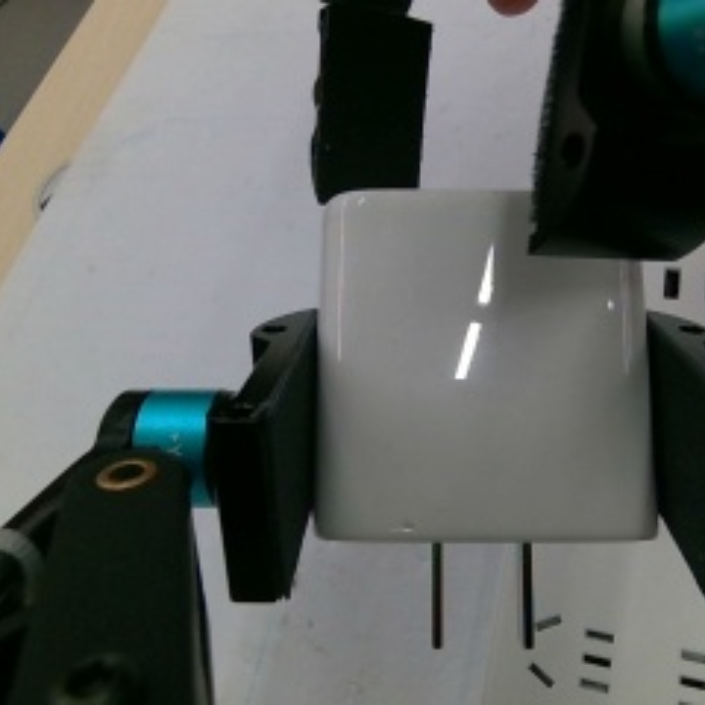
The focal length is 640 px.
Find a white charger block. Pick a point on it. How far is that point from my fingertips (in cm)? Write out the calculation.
Where the fingertips would meet: at (474, 394), depth ≈ 11.4 cm
White charger block: at (483, 427), depth ≈ 9.1 cm
Ahead = object depth − fingertip depth = 9.1 − 11.4 = -2.3 cm
Right of the fingertips ≈ -0.1 cm
Down from the fingertips ≈ 0.3 cm
Total distance = √(ahead² + right² + down²) = √((-2.3)² + (-0.1)² + 0.3²) = 2.3 cm
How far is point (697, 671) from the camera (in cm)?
16.9
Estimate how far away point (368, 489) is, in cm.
9.1
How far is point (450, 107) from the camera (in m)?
0.32
